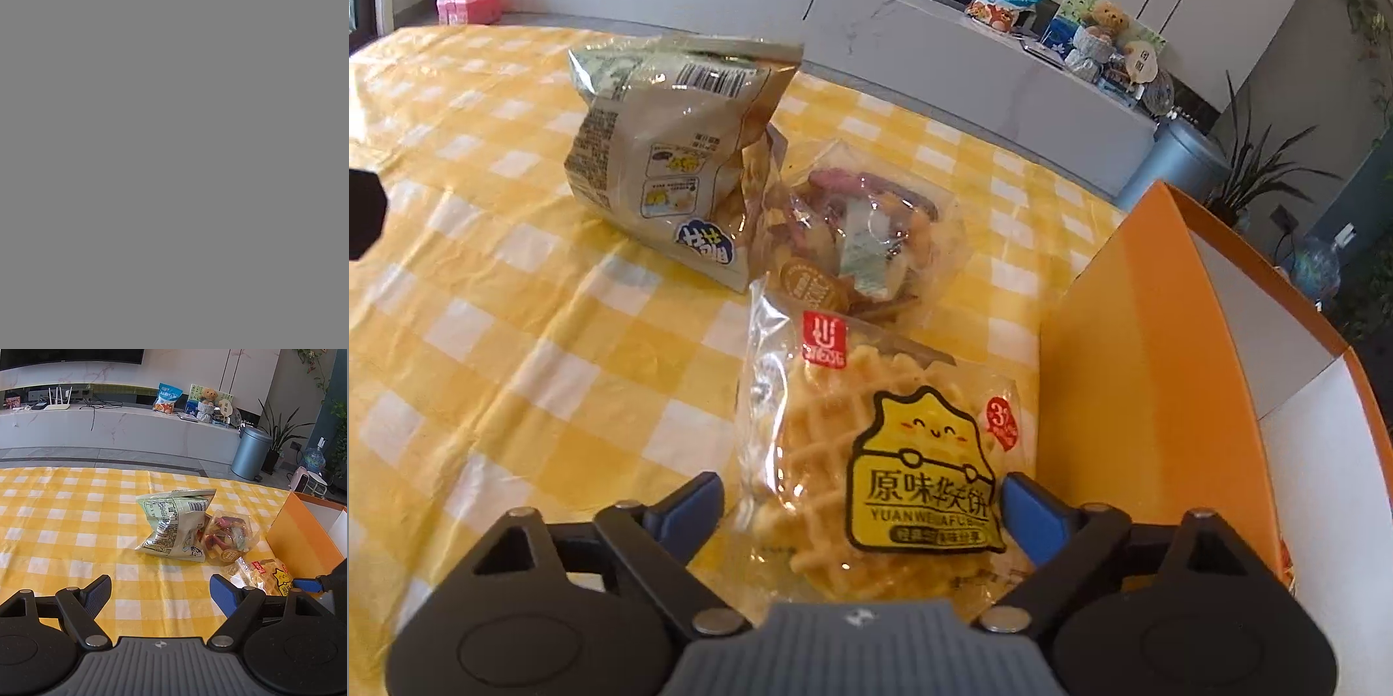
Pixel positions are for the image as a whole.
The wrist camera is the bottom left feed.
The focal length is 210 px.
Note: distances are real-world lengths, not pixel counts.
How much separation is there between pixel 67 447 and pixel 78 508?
4.331 ft

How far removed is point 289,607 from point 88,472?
0.454 meters

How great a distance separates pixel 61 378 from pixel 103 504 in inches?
61.98

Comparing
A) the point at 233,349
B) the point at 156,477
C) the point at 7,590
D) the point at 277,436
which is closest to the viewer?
the point at 7,590

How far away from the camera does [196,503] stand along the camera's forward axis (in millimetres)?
263

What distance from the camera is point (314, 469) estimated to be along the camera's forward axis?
6.110 ft

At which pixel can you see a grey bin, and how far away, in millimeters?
(251, 453), 1485 millimeters

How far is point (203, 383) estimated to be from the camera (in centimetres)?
146.7

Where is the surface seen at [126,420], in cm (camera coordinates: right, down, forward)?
(-31.9, -71.6, 135.9)

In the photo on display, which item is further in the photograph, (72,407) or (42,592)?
(72,407)

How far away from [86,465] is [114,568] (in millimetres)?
1137

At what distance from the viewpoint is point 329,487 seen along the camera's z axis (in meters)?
2.073

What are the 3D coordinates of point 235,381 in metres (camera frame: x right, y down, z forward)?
(0.537, -1.185, 1.469)

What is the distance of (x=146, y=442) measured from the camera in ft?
4.903

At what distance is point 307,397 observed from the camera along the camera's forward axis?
1.587 m

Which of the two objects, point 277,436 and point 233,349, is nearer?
point 233,349

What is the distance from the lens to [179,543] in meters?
0.258

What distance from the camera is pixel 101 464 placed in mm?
1272
